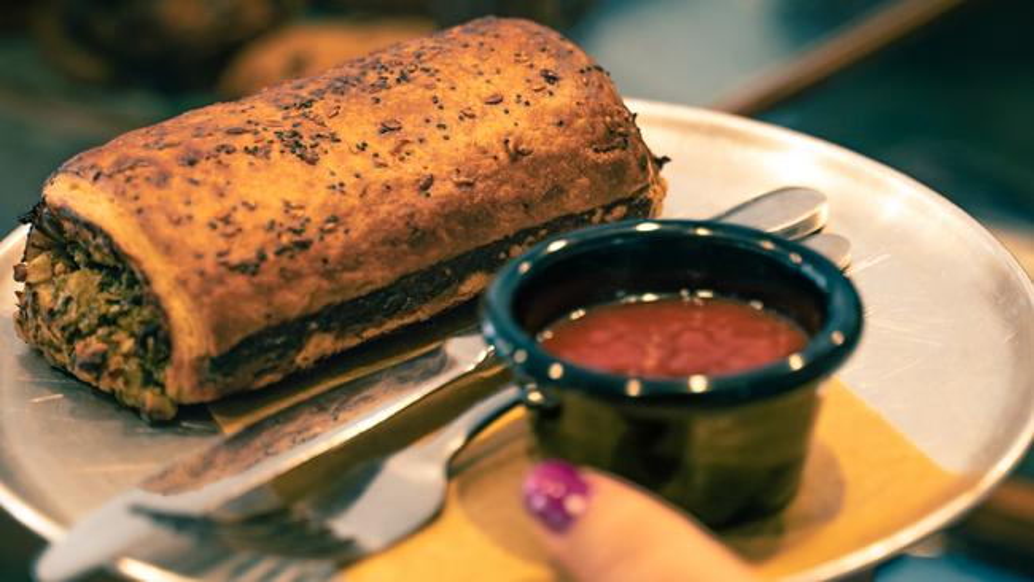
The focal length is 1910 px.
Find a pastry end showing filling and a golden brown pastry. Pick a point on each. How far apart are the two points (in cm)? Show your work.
Pastry end showing filling: pixel (93, 314), depth: about 38.2 cm
Golden brown pastry: pixel (320, 210), depth: about 38.6 cm
Gap in the image plane: about 5.0 cm
Depth gap = 38.6 - 38.2 = 0.4 cm
Total distance = sqrt(gap in the image plane^2 + depth gap^2) = sqrt(5.0^2 + 0.4^2) = 5.0 cm
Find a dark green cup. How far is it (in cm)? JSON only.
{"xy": [676, 415], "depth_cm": 32.4}
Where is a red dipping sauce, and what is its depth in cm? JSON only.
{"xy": [673, 337], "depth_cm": 34.7}
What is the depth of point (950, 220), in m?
0.439
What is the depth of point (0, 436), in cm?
37.7
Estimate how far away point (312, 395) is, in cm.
39.2
